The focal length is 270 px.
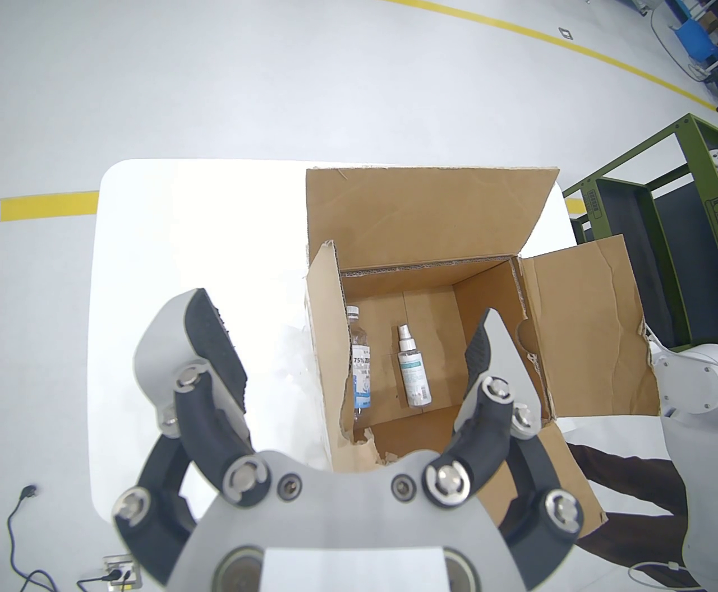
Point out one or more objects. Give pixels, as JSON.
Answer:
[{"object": "green metal rack", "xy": [644, 223]}]

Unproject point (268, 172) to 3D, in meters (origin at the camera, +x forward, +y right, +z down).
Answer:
(0.503, -0.152, -0.242)

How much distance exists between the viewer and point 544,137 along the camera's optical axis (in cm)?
161.3

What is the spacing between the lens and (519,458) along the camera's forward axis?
0.077m

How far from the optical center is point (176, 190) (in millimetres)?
460

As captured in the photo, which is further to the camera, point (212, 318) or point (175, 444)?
point (212, 318)

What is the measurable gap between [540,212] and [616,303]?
150mm

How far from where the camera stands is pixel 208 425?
0.229 ft

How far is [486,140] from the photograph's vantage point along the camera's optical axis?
1495 mm

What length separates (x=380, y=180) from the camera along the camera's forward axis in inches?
10.02

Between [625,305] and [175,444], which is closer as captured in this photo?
[175,444]

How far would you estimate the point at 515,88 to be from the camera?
1.656 meters

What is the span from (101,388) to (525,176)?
639 millimetres

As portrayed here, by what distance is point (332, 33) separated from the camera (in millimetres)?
1425

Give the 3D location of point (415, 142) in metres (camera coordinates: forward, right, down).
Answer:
(1.388, 0.354, -0.834)

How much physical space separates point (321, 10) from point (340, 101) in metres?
0.694

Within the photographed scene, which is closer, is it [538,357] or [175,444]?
[175,444]

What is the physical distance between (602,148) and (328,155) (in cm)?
196.1
